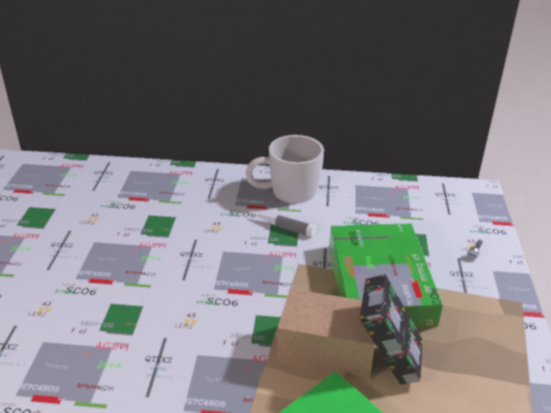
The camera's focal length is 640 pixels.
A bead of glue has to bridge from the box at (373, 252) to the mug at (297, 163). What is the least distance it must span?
9.6 centimeters
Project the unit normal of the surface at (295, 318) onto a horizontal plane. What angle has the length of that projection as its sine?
0 degrees
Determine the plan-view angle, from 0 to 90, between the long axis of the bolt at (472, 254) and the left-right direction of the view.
58 degrees
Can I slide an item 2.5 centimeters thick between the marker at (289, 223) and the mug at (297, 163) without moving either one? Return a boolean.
true
